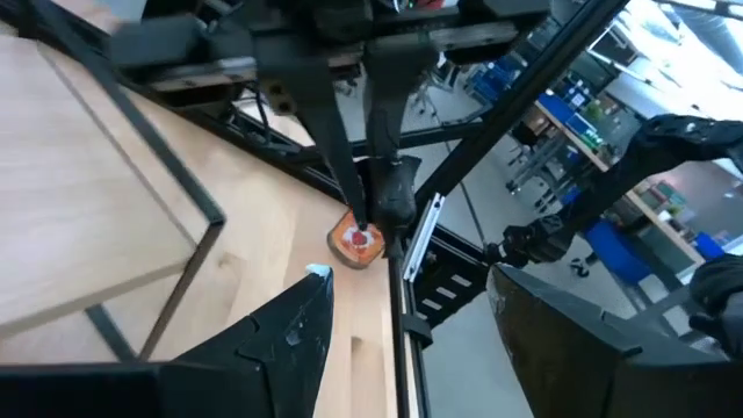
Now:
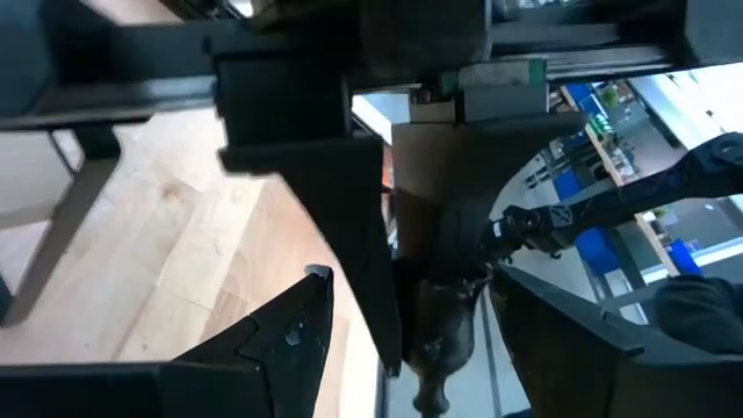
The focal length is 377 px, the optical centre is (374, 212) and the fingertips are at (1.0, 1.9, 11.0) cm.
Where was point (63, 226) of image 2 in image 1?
[184, 281]
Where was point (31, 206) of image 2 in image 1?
[172, 265]
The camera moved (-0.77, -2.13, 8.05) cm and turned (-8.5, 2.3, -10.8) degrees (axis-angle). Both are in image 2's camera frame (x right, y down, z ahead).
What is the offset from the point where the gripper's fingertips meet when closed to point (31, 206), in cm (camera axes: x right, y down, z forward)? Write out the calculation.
In image 1: (172, 265)
Lens distortion: small
With the camera's turn undone = (172, 265) rotated by (8.5, -2.3, 10.8) degrees = (151, 169)
Disparity in x = 151 − 31 = 120 px
Pixels from centre = 151 − 374 = -223 px
Depth = (focal length × move right − pixels from centre × move ahead) ÷ disparity = (377 × (-0.77) − (-223) × 8.05) ÷ 120 = (-290.29 − (-1795.15)) ÷ 120 = 1504.86 ÷ 120 = 12.5 cm
Right of the camera = (x − centre x) × depth ÷ focal length = (31 − 374) × 12.5 ÷ 377 = -11.4 cm
Down from the camera = (y − centre y) × depth ÷ focal length = (206 − 212) × 12.5 ÷ 377 = -0.2 cm
From the fingertips = (right, down, depth) − fingertips = (-11.4, -0.2, 12.5) − (1.0, 1.9, 11.0) = (-12.4, -2.1, 1.5) cm
Between the fingers? no
